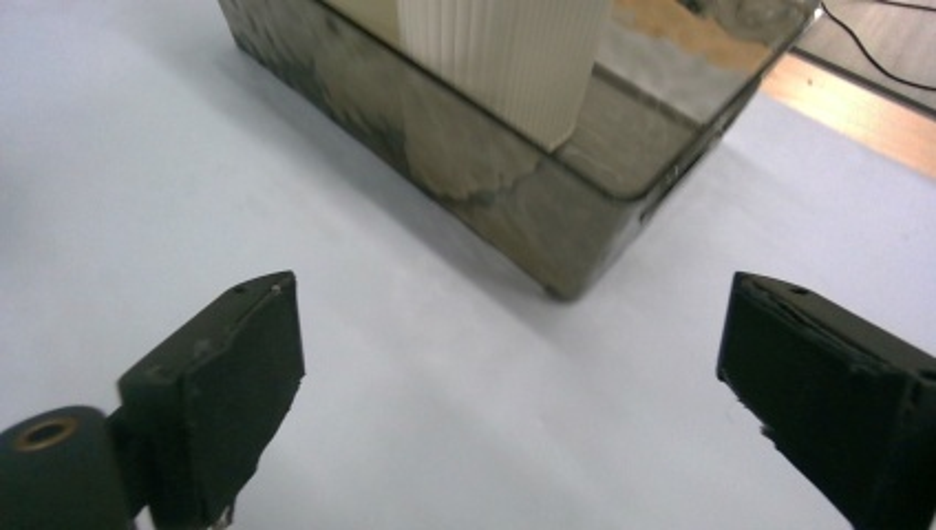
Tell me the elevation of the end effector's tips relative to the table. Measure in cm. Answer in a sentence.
The drop is 9 centimetres.
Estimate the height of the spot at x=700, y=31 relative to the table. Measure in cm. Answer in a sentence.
It's 5 centimetres up.
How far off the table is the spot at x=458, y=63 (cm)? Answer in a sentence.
Its height is 7 centimetres.
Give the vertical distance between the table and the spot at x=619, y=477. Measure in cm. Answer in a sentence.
It's 0 centimetres up.
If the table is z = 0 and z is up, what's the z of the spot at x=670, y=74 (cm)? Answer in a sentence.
It's 2 centimetres up.
